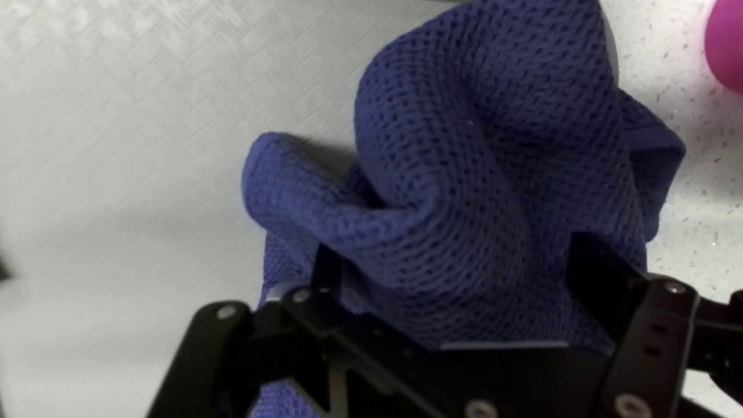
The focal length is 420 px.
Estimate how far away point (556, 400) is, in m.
0.08
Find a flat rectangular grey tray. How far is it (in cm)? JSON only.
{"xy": [145, 173], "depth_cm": 19.4}
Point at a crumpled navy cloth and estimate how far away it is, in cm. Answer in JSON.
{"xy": [493, 173], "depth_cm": 12.7}
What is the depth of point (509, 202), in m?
0.13
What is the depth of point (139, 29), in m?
0.17
